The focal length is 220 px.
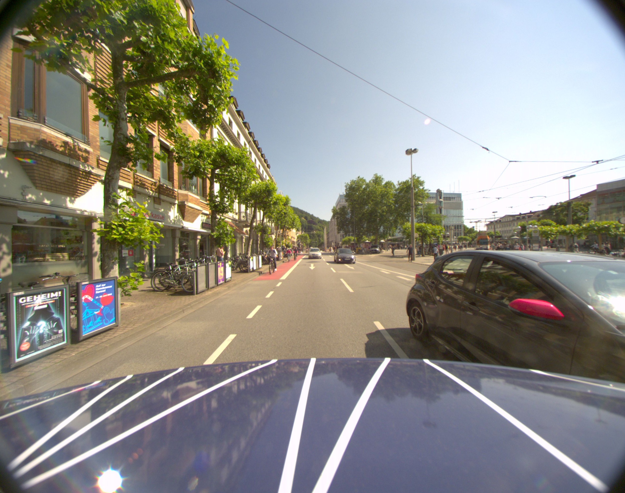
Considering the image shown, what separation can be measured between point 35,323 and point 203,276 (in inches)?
182

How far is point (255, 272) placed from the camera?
1443 cm

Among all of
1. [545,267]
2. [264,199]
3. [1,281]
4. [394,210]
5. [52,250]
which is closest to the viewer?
[1,281]

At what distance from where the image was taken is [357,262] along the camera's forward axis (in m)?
26.5

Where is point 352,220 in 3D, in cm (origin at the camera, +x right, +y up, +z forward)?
(981, 719, 5509)

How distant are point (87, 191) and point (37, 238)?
8.30ft

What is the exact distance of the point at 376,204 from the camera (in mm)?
42655

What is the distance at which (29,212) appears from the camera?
6.20m

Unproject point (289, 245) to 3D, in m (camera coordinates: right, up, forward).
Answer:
(-4.80, 0.70, 43.01)

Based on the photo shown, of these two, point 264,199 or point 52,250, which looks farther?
point 264,199

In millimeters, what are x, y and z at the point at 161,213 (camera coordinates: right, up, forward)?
(-8397, 1950, 12137)

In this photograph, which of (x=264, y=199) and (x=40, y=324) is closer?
(x=40, y=324)

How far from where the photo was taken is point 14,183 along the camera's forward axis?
20.0ft

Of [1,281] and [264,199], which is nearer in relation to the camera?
[1,281]

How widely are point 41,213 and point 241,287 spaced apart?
21.2 ft

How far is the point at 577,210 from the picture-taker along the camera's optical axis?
54802mm

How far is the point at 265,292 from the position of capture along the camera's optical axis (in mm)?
8347

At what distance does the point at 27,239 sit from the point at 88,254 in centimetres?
210

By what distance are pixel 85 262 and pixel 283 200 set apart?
39.4 feet

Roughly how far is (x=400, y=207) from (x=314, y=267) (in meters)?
37.4

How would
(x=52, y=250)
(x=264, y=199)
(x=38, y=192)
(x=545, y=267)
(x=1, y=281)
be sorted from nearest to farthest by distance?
(x=1, y=281) < (x=38, y=192) < (x=52, y=250) < (x=264, y=199) < (x=545, y=267)

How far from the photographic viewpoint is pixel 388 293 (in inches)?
327

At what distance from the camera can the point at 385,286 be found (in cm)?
980
